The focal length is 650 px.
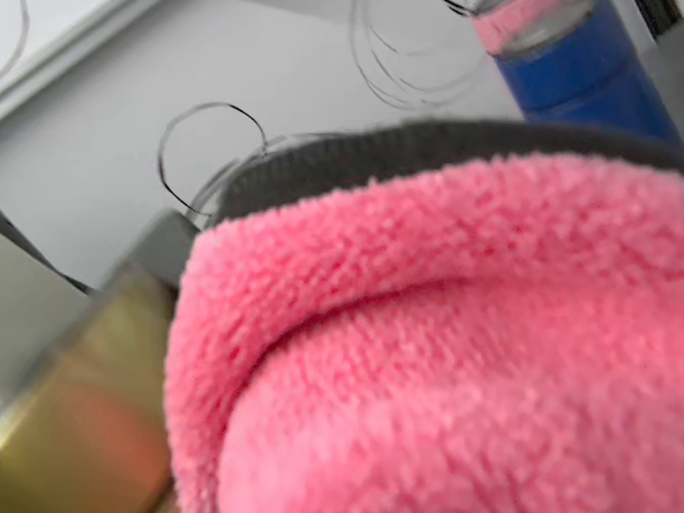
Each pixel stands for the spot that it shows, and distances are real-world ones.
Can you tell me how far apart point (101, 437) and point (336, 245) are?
6.5cm

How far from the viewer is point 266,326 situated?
0.219 ft

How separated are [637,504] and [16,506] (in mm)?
90

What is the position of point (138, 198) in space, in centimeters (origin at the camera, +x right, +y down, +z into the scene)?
(-22.5, -6.2, 69.8)

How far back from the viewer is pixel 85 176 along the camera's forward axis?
26.54 inches

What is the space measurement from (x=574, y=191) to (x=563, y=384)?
1.6 centimetres

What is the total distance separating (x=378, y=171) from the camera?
0.216 feet

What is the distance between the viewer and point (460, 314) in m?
0.063

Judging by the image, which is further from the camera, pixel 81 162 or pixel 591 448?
pixel 81 162

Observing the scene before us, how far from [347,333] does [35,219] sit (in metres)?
0.686

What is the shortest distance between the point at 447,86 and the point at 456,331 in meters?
0.763

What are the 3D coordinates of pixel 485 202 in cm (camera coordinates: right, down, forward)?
(1.3, -0.5, 6.2)

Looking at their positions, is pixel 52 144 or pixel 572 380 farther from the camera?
pixel 52 144

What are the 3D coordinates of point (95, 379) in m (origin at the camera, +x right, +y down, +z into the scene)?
(-0.041, 0.018, 0.109)

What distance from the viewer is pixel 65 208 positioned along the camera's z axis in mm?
674

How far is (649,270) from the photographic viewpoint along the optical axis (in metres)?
0.061

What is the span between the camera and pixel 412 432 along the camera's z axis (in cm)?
5.8

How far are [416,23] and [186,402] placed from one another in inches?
29.48

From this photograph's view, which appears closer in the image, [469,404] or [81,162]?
[469,404]

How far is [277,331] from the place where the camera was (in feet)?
0.221

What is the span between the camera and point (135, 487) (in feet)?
0.364
